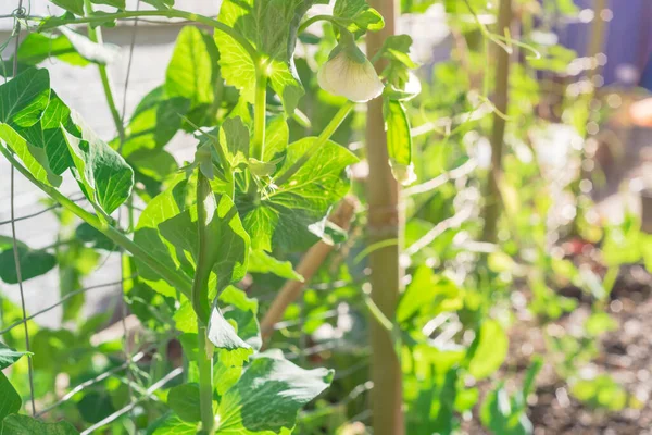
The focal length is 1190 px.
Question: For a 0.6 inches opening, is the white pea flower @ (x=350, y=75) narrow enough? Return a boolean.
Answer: false

